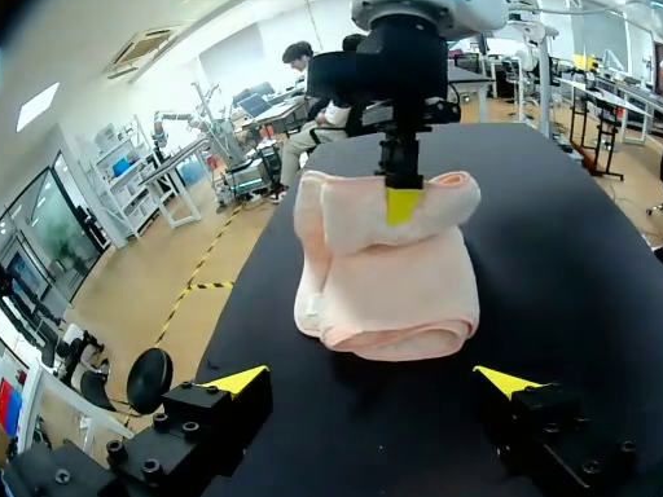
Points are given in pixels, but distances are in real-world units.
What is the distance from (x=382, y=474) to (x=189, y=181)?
14.125 ft

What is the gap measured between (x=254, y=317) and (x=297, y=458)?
0.648 ft

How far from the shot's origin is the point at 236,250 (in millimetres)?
1914

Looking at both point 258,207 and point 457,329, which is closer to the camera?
point 457,329

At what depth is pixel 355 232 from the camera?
9.78 inches

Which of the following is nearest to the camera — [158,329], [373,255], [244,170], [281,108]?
[373,255]

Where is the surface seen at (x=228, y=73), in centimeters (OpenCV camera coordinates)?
(-179.2, -290.3, 364.5)

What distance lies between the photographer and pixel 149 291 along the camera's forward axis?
76.89 inches

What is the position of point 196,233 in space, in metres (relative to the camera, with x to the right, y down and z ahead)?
(-1.296, -0.157, 2.396)

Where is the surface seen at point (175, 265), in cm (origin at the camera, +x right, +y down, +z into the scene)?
(-135.4, 12.6, 209.3)

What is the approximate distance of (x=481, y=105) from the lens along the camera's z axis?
5.277 ft

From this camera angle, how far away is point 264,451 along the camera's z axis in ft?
0.689

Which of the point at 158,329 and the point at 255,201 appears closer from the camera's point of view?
the point at 158,329

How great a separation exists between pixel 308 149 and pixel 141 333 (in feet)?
5.955

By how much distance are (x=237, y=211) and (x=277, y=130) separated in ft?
3.929

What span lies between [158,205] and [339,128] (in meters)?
2.183

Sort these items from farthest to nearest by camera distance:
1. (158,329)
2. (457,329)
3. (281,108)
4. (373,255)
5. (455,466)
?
(281,108)
(158,329)
(373,255)
(457,329)
(455,466)

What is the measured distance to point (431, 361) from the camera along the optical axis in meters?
0.235

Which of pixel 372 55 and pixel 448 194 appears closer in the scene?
pixel 372 55

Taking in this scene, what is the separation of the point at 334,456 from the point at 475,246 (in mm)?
301

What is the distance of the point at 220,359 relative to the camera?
12.42 inches

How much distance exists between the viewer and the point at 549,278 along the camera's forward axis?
0.820ft

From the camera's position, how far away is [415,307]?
23.5 centimetres
